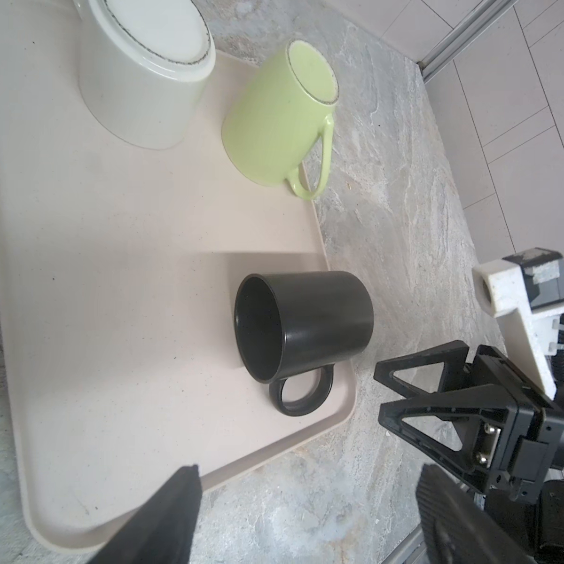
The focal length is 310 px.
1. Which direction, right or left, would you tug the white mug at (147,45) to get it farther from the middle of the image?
Left
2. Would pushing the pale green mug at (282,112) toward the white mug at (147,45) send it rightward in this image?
No
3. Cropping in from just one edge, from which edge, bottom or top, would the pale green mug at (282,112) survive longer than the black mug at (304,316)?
Bottom
